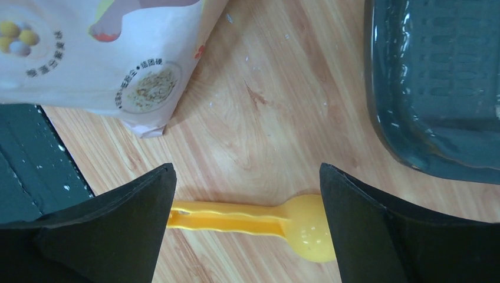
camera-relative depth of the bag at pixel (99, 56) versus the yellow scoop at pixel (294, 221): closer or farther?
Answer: Closer
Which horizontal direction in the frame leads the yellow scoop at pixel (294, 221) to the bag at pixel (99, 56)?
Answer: Left
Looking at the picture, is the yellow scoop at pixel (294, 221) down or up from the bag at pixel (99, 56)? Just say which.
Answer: Down
